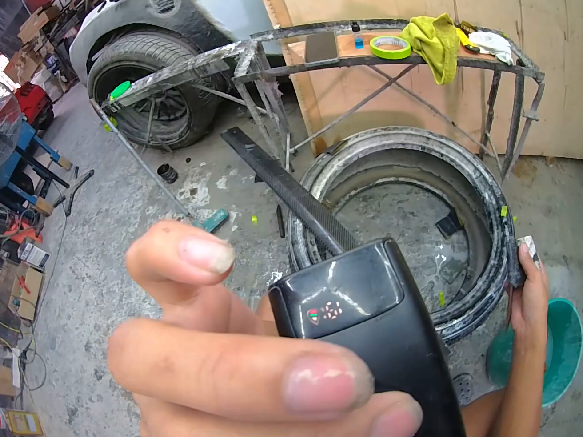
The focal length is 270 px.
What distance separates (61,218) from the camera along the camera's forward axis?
136.5cm

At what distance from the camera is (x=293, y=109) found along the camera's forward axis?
4.153ft

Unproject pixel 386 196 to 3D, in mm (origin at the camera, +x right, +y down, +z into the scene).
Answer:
(351, -79, 962)

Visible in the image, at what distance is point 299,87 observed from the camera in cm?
86.0

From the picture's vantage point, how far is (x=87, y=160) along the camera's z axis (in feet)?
5.253

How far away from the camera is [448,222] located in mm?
840

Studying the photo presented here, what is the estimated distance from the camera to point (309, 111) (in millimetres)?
923

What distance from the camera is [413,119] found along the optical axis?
2.903 ft

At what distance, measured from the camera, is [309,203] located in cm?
73.2

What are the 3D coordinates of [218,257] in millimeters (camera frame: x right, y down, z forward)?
(-17, 9, 61)

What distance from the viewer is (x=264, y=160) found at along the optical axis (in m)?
0.817

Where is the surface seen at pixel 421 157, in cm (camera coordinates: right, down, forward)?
(48.3, -22.1, 90.8)
